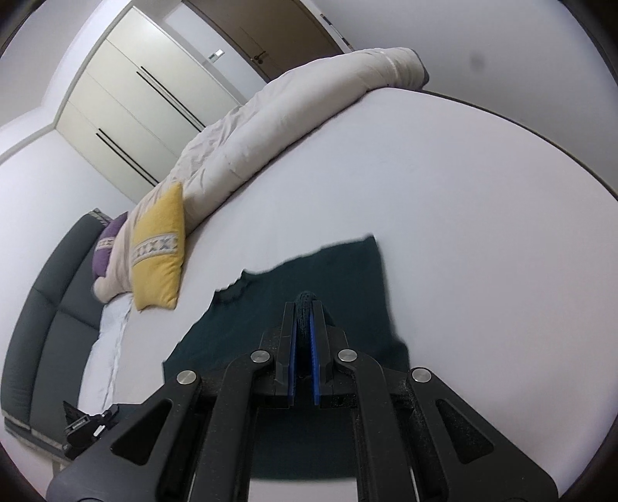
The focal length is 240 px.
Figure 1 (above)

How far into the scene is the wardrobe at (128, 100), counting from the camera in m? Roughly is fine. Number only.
1.57
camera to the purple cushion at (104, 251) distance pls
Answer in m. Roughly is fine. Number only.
1.13
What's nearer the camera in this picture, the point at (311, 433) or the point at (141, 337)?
point at (311, 433)
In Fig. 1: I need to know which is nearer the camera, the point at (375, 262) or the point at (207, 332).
point at (375, 262)
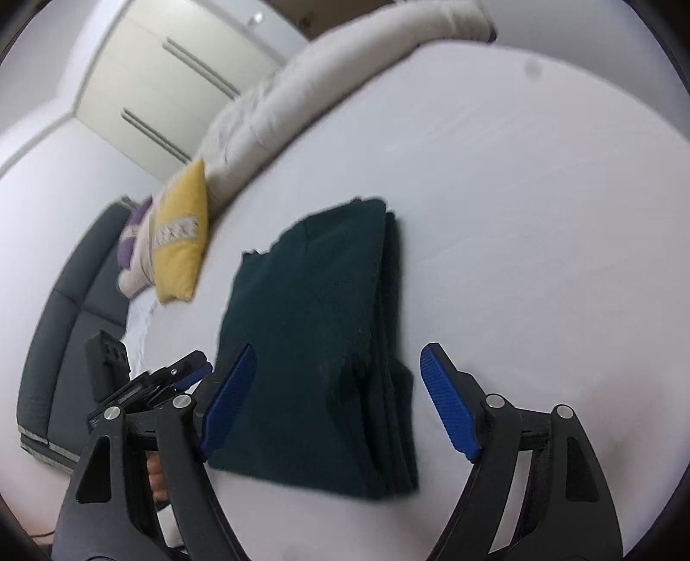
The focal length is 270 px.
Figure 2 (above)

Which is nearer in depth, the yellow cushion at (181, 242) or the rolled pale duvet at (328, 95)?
rolled pale duvet
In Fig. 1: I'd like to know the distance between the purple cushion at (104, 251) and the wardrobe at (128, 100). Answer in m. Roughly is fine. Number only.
1.70
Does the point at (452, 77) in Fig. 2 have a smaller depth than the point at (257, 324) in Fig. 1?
Yes
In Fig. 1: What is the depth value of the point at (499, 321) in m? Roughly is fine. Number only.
0.17
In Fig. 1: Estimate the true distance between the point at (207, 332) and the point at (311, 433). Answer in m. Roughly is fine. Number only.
0.33
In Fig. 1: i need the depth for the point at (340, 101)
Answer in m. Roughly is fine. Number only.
0.59
